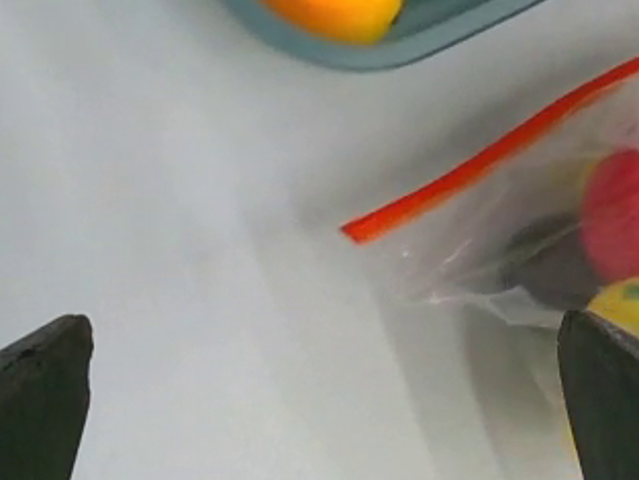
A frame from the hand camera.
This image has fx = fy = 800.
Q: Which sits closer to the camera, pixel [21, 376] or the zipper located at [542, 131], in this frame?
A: pixel [21, 376]
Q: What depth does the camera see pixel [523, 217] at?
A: around 44.5 centimetres
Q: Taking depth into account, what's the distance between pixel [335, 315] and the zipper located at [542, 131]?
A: around 14.0 centimetres
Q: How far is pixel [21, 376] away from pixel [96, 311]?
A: around 27.2 centimetres
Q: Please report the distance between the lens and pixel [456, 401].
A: around 42.9 centimetres
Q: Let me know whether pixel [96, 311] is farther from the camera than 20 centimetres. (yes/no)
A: yes
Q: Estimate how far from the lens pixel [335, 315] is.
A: around 41.3 centimetres
